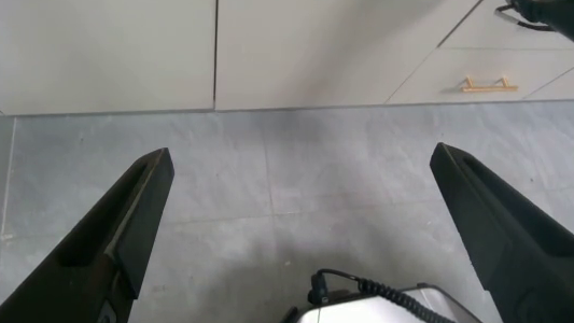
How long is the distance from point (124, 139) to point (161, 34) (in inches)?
14.33

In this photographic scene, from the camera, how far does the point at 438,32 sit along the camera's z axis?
60.4 centimetres

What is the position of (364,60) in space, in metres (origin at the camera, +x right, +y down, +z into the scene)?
(0.143, -0.186, 0.656)

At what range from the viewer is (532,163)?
103.2cm

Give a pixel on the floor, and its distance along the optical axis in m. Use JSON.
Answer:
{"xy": [290, 200], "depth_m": 0.819}

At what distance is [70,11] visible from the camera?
454mm

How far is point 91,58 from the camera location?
0.545 metres

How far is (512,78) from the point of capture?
0.839m

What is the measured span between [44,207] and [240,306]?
46.4cm

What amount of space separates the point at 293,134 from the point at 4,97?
23.49 inches

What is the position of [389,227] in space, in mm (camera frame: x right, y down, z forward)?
(247, 163, 844)

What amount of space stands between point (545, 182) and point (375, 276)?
63.9cm

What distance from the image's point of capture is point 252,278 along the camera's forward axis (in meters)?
0.739

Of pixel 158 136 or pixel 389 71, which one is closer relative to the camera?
pixel 389 71

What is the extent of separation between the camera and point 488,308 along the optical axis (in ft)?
2.687

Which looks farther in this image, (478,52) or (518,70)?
(518,70)

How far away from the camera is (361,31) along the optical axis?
0.574 meters
